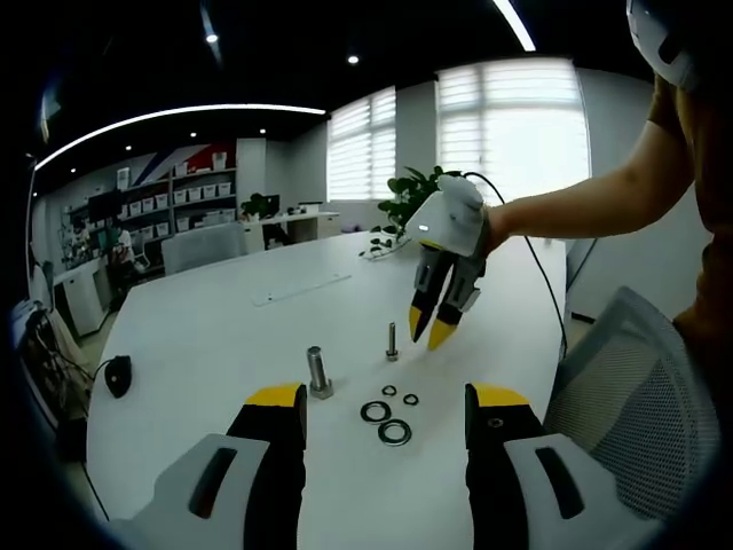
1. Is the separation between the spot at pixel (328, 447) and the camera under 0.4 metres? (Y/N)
Y.
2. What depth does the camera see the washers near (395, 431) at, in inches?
The depth is 8.8 inches.
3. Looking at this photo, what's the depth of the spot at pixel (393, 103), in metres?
The camera is 2.787 metres from the spot at pixel (393, 103).
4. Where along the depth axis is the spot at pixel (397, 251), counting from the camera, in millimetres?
Around 1022 millimetres.
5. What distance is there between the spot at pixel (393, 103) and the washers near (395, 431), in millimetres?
Looks like 3739 millimetres.
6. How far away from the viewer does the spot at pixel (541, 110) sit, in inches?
59.6 inches from the camera.
